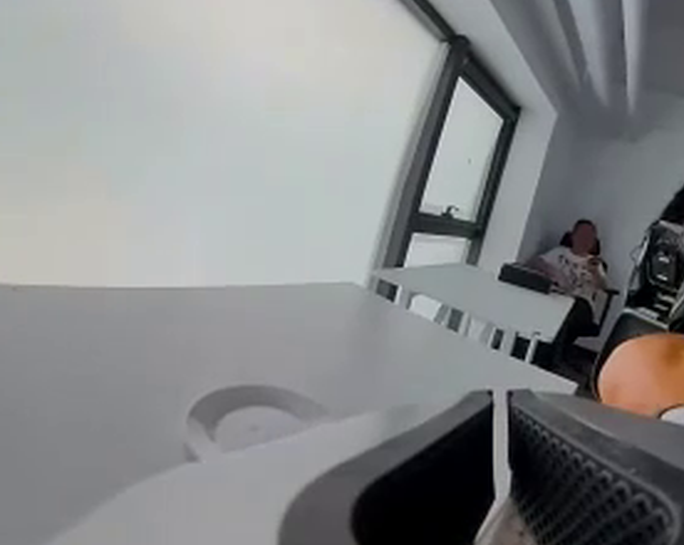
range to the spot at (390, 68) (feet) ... 4.3
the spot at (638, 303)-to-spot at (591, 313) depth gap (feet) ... 2.6
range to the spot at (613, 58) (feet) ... 4.3
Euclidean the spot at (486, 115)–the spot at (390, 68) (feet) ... 2.7
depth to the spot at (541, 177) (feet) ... 6.4
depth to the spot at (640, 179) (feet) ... 6.9
